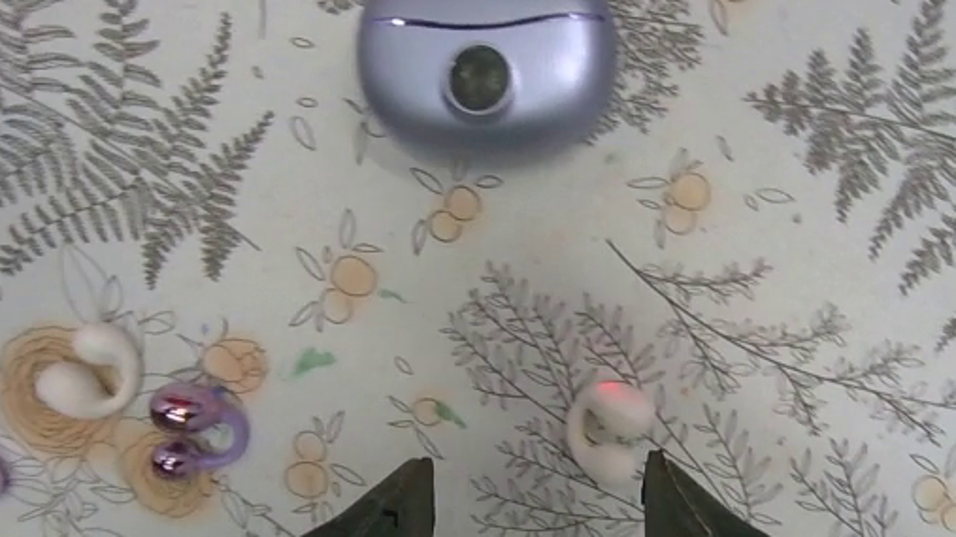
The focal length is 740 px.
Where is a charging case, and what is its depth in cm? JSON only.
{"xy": [489, 46], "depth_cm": 16.9}
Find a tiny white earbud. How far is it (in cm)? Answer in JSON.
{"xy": [68, 389], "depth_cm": 20.6}
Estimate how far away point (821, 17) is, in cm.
18.8
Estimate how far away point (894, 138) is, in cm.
19.0
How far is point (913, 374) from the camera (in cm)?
19.8
